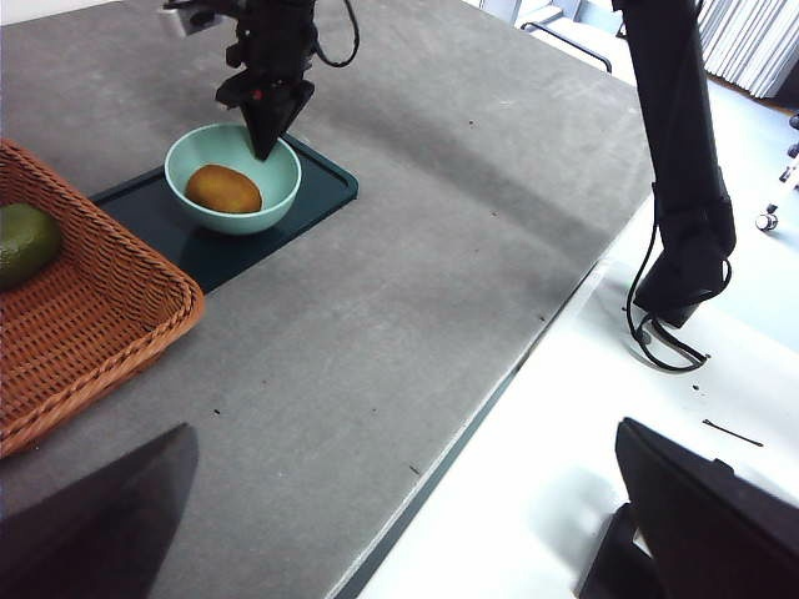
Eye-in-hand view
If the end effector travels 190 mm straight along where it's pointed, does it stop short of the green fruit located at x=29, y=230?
Yes.

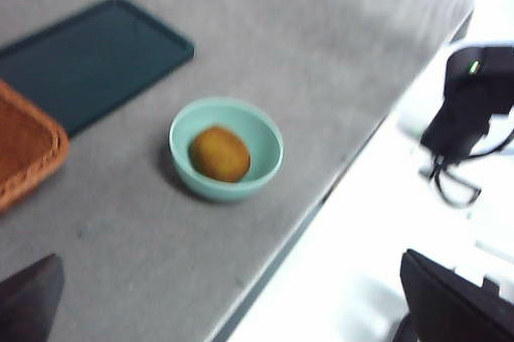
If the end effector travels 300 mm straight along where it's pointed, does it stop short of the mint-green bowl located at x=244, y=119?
Yes.

